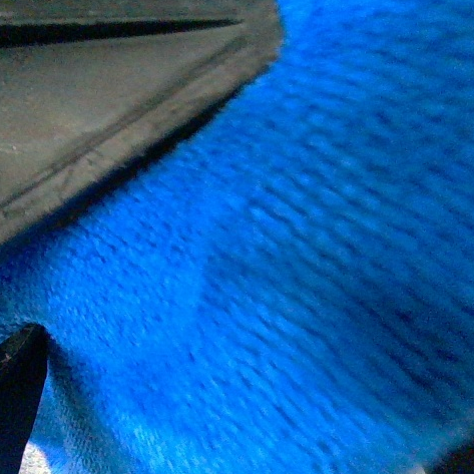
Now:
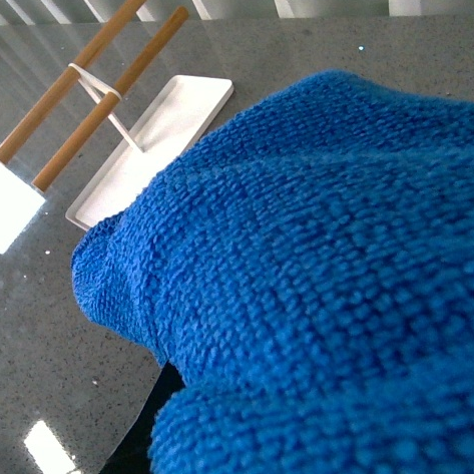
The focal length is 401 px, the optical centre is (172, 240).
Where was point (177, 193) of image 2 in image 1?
moved
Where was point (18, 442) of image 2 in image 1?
out of view
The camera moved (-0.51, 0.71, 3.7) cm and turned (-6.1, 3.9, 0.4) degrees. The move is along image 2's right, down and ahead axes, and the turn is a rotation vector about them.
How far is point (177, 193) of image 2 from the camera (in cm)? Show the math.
In image 1: it moved, so can't triangulate
Depth: about 7.6 cm
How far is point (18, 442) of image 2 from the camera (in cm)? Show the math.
In image 1: out of view, so can't triangulate
Depth: about 36.9 cm
